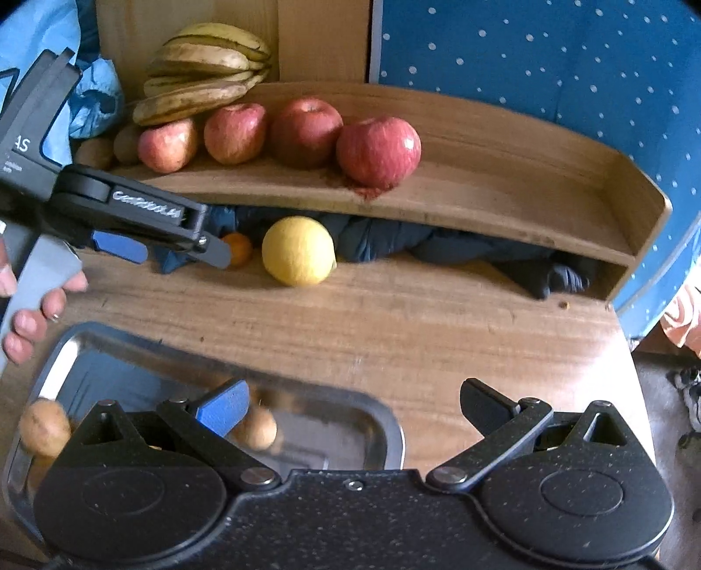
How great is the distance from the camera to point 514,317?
26.6 cm

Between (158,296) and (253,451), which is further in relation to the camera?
(158,296)

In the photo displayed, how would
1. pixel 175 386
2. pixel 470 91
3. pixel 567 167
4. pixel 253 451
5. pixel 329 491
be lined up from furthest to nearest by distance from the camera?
pixel 567 167 → pixel 470 91 → pixel 175 386 → pixel 253 451 → pixel 329 491

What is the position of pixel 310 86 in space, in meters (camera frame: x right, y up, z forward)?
(-0.044, 0.211, 0.270)

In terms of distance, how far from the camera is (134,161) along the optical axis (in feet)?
0.945

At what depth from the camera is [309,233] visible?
0.249m

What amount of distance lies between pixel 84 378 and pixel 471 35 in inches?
17.85

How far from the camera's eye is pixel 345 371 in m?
0.230

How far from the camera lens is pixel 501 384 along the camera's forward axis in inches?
8.86

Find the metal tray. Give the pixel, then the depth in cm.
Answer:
(386,421), 19.3 cm

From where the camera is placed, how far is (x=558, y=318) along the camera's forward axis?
0.878ft

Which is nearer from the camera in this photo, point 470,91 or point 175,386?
point 175,386

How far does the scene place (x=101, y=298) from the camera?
25.7 centimetres

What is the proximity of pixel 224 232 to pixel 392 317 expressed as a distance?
17.3cm

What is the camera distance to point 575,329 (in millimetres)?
259

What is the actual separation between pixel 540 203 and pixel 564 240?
0.166 ft

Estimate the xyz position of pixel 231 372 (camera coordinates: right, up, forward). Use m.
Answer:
(-0.083, -0.048, 0.208)

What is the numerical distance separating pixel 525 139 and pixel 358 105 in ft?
0.568
